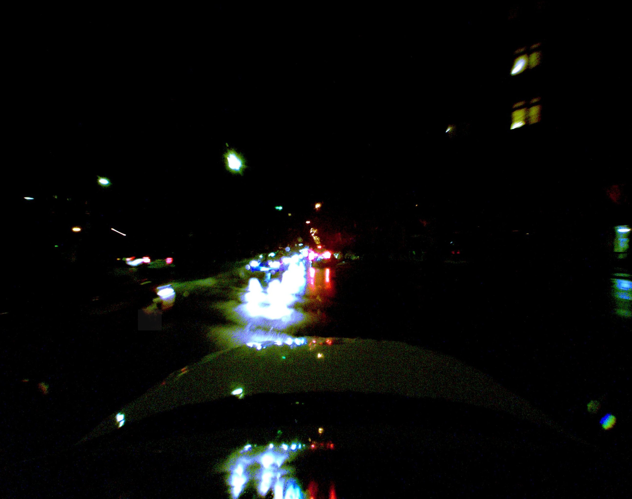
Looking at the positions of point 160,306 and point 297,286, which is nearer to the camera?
point 160,306

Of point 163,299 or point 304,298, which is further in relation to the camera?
point 304,298

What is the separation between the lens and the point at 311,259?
23.7 metres

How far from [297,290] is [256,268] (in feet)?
19.5

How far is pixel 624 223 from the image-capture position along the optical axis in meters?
16.5

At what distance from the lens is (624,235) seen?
16668 mm

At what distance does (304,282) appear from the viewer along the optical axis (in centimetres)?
1069

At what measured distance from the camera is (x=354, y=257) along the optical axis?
28.6 m

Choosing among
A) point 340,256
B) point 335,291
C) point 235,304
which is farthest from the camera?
point 340,256

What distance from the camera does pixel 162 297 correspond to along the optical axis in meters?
4.98

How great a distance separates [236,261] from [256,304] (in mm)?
28536

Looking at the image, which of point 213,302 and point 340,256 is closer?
point 213,302

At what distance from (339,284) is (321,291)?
5.21ft

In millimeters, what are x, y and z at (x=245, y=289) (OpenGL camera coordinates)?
(-2754, -1524, -8744)

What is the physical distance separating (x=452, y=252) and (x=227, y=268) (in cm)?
3900

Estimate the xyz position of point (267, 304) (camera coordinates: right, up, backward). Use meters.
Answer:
(-1.46, -1.53, -6.49)

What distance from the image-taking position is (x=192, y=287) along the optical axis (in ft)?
30.4

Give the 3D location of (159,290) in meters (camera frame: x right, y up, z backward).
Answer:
(-3.33, -0.86, -4.90)

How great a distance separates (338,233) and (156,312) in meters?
22.9

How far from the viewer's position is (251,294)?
7.78 meters

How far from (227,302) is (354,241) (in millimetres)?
53137

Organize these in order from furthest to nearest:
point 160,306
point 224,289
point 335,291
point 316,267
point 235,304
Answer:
point 316,267 > point 224,289 > point 335,291 > point 235,304 > point 160,306

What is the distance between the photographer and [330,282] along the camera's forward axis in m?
10.5
